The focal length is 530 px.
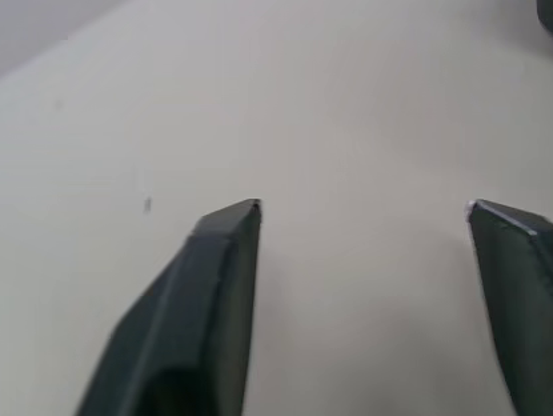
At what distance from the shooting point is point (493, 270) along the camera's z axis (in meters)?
0.083

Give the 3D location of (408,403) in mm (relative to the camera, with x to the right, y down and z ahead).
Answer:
(19, 29, 77)

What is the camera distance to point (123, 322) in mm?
69

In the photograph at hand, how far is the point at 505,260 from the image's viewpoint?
79 millimetres

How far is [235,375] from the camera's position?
0.071 metres

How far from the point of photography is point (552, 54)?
14.7cm

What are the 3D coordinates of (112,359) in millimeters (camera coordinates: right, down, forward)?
(-20, 18, 66)

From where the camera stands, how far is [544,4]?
5.86 inches

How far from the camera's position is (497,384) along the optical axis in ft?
0.253

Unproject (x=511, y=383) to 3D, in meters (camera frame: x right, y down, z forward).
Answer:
(0.034, 0.026, 0.075)

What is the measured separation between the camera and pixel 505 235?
0.080 m

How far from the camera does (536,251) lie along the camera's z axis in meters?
0.070
